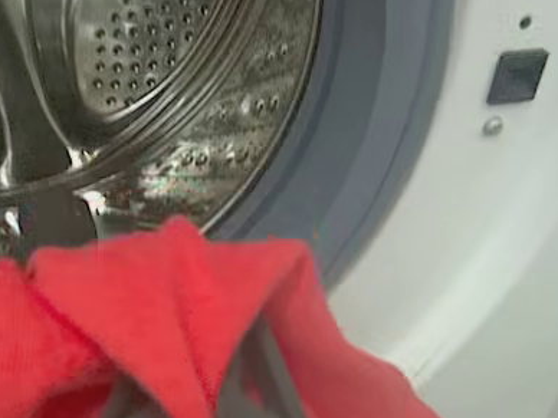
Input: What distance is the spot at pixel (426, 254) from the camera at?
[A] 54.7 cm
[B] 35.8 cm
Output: [B]
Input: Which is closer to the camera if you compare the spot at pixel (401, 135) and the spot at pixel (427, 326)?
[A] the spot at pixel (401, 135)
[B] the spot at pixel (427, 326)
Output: [A]
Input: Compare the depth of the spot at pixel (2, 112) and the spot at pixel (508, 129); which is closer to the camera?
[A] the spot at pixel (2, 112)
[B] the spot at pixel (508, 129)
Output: [B]
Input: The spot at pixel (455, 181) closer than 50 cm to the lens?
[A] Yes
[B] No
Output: [A]
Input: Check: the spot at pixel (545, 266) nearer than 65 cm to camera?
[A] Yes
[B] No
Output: [A]
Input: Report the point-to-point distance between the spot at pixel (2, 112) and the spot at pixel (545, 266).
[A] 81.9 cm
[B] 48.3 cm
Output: [B]
